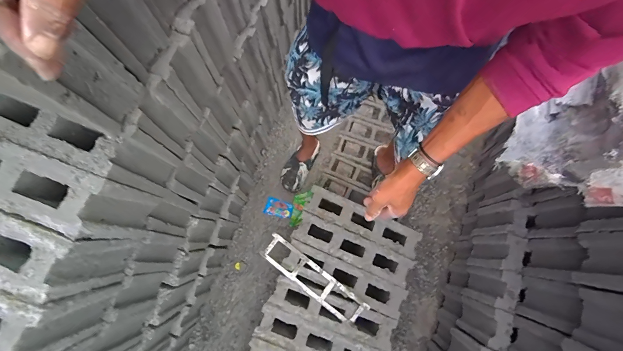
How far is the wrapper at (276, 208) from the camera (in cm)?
121.5
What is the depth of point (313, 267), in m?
0.885
